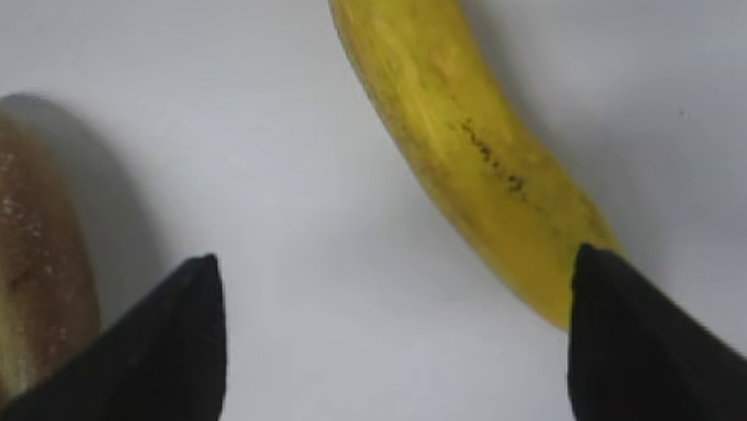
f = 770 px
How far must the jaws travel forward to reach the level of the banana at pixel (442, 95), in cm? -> 9.9 cm
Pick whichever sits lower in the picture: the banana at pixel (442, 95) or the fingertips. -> the fingertips
